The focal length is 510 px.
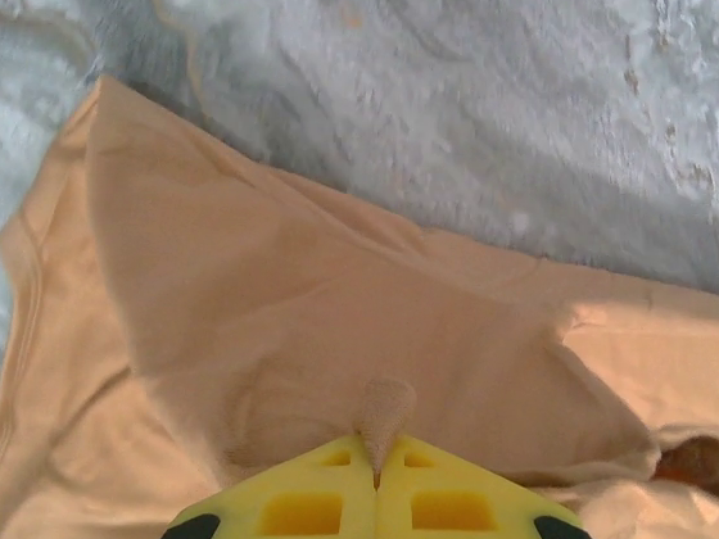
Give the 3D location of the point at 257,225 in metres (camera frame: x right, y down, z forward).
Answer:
(-0.042, -0.018, 0.211)

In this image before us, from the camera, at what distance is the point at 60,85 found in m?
0.204

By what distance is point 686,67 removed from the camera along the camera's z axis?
23.2cm

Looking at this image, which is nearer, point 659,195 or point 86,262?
point 86,262

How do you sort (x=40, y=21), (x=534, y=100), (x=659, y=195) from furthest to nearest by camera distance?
(x=659, y=195), (x=534, y=100), (x=40, y=21)

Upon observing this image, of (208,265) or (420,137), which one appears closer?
(208,265)

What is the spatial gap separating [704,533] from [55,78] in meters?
0.359

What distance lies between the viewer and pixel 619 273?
0.842 ft

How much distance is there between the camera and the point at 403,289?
23.1 cm

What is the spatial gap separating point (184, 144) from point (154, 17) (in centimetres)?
5.0

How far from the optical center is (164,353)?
0.183m

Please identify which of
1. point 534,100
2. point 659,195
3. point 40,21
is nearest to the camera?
point 40,21

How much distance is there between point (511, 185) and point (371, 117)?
0.242 feet

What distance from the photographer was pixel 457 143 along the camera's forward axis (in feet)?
0.753

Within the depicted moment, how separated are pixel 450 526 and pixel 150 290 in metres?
0.152

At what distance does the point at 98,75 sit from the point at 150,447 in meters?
0.172

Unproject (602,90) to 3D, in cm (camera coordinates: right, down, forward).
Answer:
(11.3, -8.3, 23.0)

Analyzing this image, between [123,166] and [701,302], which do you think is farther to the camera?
[701,302]

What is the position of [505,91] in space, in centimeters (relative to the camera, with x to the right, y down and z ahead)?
(6.5, -8.0, 22.5)

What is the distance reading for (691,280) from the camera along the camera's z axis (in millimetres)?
265

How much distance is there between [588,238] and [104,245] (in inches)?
8.68

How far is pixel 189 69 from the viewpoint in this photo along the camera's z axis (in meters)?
0.208

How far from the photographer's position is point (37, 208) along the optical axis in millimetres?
208
